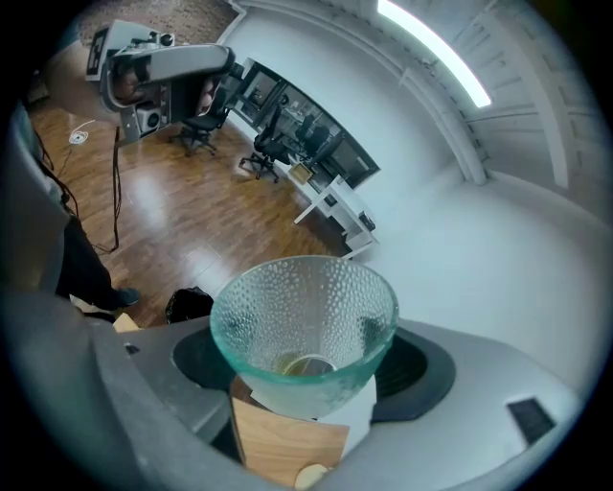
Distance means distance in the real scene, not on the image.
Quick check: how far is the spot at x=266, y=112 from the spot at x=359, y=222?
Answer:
Just about 2.50m.
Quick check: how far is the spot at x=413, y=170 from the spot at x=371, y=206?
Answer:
Just about 0.81m.
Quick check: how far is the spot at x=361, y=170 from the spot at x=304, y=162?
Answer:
Just about 0.98m.
